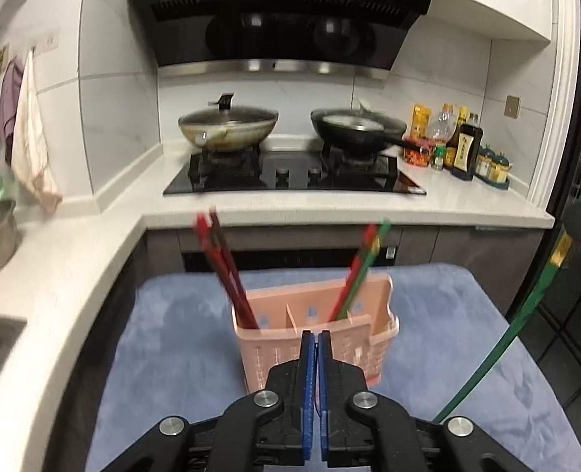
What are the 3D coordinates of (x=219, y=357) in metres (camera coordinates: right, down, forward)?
(-0.108, 0.176, 0.416)

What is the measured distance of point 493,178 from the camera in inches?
40.22

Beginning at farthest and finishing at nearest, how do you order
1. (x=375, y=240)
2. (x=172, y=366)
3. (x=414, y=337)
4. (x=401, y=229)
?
(x=401, y=229), (x=414, y=337), (x=172, y=366), (x=375, y=240)

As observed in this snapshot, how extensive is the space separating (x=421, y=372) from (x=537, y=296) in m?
0.326

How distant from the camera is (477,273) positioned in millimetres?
904

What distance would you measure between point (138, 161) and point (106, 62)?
374mm

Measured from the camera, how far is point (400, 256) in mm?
841

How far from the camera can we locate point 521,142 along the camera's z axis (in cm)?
94.0

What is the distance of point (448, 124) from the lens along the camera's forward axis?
1.120 metres

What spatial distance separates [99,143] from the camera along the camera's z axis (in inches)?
26.49

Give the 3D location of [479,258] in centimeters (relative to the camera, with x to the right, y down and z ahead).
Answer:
(62.3, 6.5, 87.2)

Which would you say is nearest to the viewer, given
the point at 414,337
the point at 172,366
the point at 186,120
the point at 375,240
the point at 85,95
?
the point at 375,240

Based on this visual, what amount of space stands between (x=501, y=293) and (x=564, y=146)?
63.4 cm

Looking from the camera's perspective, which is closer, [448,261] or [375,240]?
[375,240]

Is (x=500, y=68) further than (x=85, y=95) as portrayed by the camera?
Yes

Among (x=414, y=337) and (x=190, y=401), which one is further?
(x=414, y=337)

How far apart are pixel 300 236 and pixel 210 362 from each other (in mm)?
436

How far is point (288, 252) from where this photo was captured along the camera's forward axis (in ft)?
2.619

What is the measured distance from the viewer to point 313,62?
100.7 centimetres

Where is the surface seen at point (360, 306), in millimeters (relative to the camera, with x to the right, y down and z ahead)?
(88, 88, 370)

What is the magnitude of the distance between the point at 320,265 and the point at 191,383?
0.522m

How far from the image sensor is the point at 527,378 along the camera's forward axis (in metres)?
0.348

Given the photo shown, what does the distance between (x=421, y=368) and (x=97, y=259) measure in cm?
61.3
